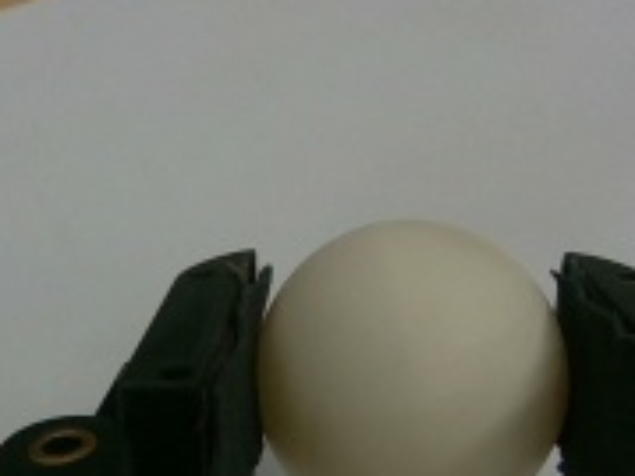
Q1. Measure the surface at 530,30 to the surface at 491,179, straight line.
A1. 0.077 m.

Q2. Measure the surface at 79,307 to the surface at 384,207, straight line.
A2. 0.078 m.

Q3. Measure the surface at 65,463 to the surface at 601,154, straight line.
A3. 0.188 m.

